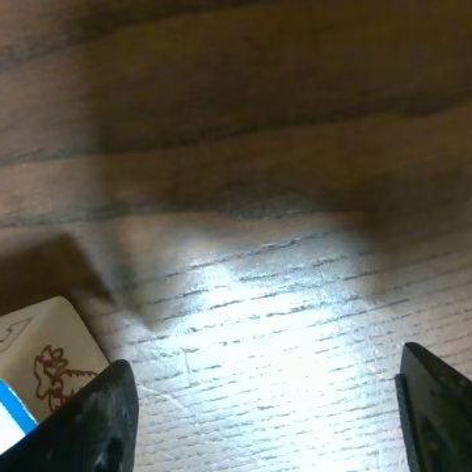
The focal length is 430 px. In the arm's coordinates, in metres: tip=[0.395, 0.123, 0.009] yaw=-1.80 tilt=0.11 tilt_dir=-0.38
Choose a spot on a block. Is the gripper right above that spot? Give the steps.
Block: pixel (28, 358)
Spot straight below the gripper: (253, 343)
Error right in the picture ≈ -0.047 m
Error up in the picture ≈ 0.011 m, after correcting for the viewing angle (in raw pixels, the point is below the landing spot)
Picture right, in the arm's axes = (cos(yaw), sin(yaw)) = (cos(-1.80), sin(-1.80)) = (-0.227, -0.974)
Picture up, in the arm's axes = (-sin(yaw), cos(yaw)) = (0.974, -0.227)
Move = error right × picture right + error up × picture up = -0.047 × (-0.227, -0.974) + 0.011 × (0.974, -0.227) = (0.021, 0.043) m
Goal = tip + move = (0.395, 0.123) + (0.021, 0.043) = (0.416, 0.166) m
Distance to move = √(0.021² + 0.043²) = 0.048 m
Lined up (within 0.02 m)? 0.048 ≥ 0.02, so no
